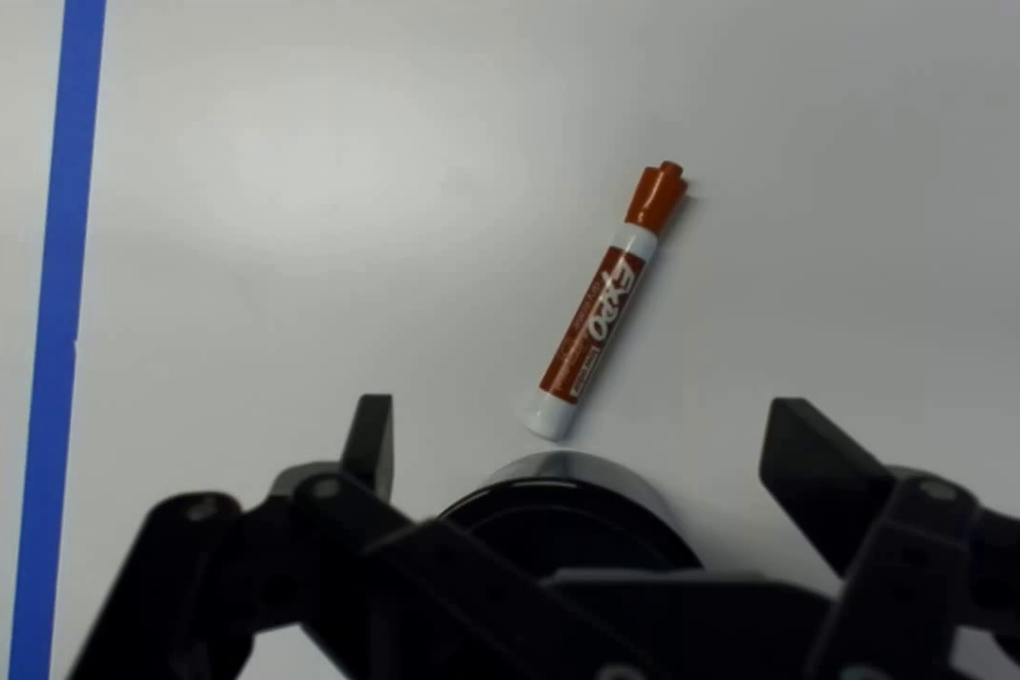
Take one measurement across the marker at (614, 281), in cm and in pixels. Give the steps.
True size ~ 12.4 cm
Edge pixels: (539, 434), (673, 162)
Size in the image = sqrt((673 - 539)**2 + (434 - 162)**2) = 303 px
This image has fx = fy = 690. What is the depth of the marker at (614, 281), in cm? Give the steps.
Depth = focal length * true size / size in the image = 690 * 12.4 / 303 = 28.2 cm
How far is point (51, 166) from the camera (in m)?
0.354
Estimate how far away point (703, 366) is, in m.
0.287
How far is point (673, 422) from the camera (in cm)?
29.0
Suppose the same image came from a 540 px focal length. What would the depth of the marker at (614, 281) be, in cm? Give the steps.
Depth = focal length * true size / size in the image = 540 * 12.4 / 303 = 22.1 cm
